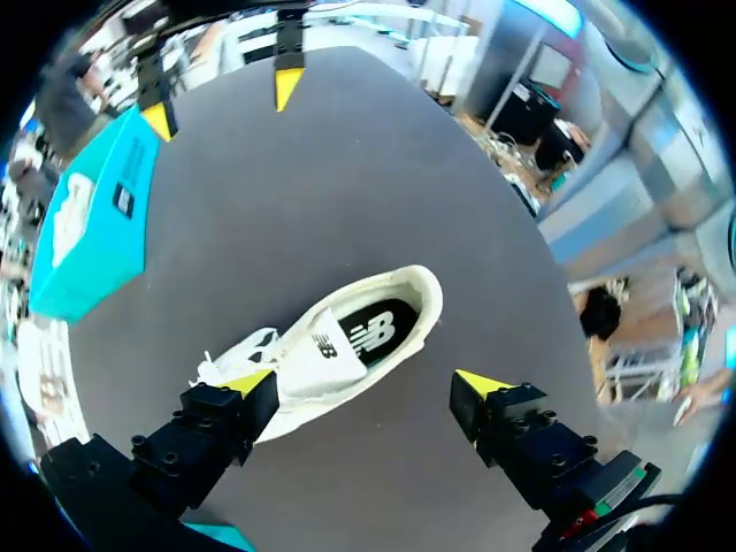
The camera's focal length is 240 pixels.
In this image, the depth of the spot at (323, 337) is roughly 0.18 m.
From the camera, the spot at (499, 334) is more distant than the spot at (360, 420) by 0.05 m.
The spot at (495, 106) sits 1.41 m from the camera.
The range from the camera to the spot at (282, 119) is 0.38 m.
